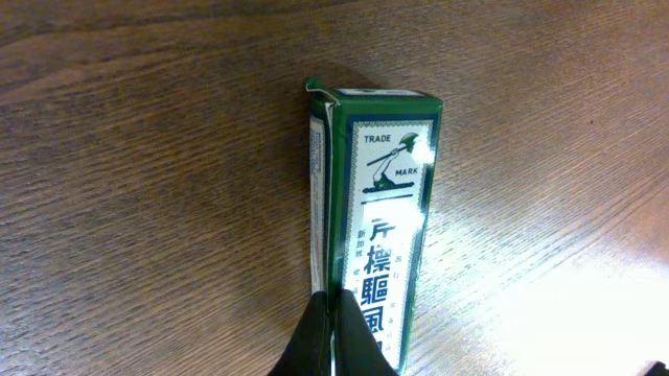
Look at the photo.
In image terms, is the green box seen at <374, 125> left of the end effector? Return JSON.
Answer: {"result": false}
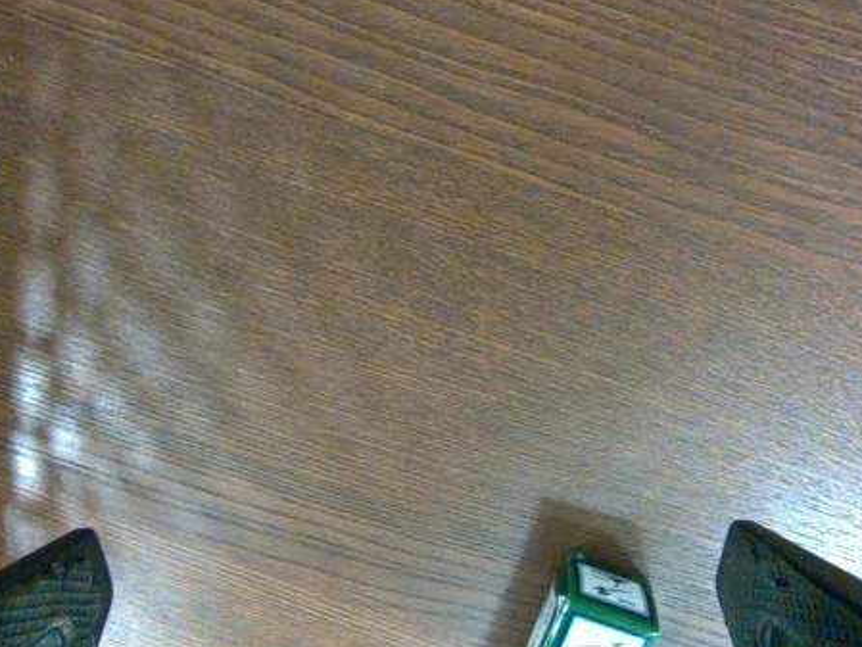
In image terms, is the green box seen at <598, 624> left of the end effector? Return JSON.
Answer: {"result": false}
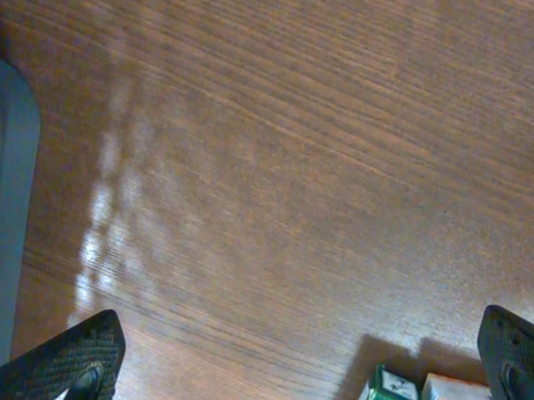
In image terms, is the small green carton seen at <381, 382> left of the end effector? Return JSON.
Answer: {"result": false}
